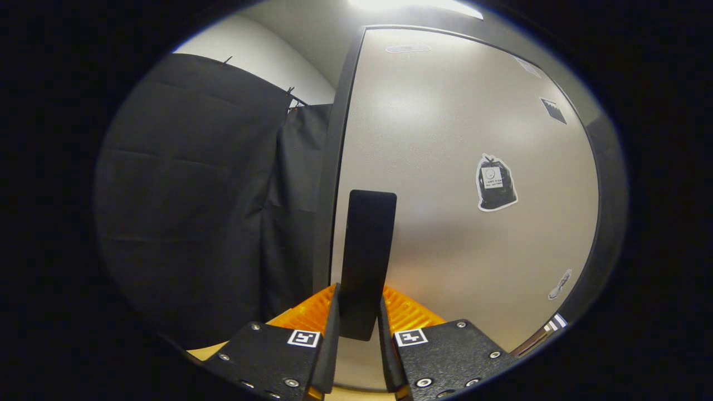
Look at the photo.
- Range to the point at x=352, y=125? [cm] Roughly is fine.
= 16
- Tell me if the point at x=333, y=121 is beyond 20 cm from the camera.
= nope
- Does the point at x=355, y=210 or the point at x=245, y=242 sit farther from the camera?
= point at x=245, y=242
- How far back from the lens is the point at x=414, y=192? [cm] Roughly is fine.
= 14
